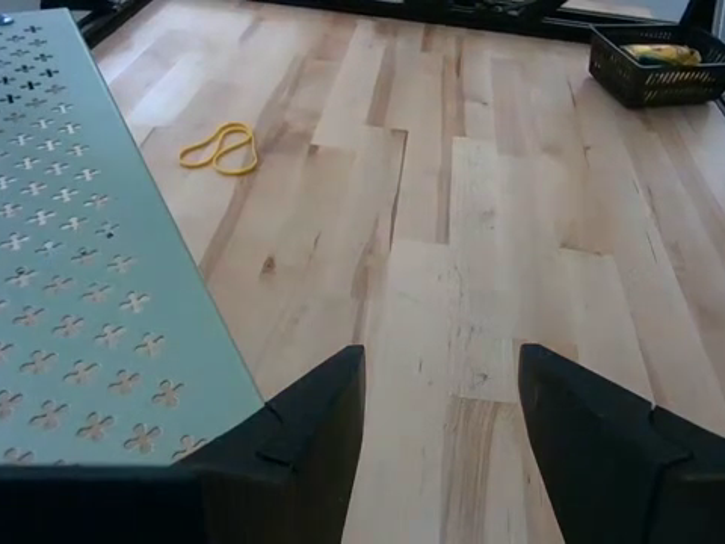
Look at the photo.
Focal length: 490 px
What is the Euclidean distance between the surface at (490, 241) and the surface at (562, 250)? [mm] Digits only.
57
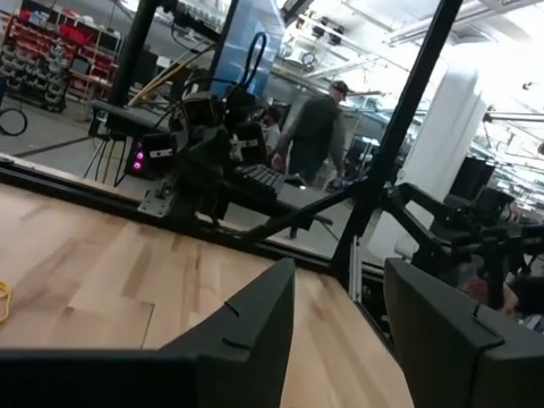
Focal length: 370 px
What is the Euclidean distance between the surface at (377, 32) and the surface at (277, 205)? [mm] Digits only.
4816
